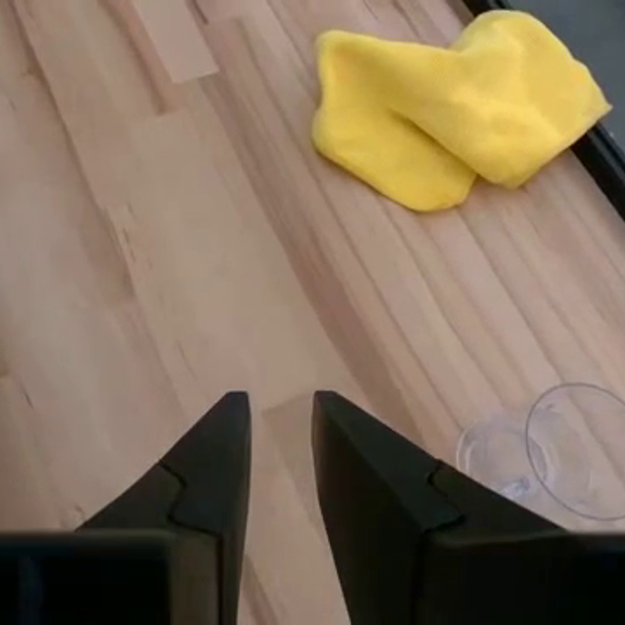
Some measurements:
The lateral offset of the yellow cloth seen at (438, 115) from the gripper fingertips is 140 mm to the right.
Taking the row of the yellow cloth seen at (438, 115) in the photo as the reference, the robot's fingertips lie below it.
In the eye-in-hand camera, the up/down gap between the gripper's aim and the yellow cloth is 50 mm up.
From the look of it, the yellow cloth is 420 mm from the camera.
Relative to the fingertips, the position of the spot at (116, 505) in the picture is lower.
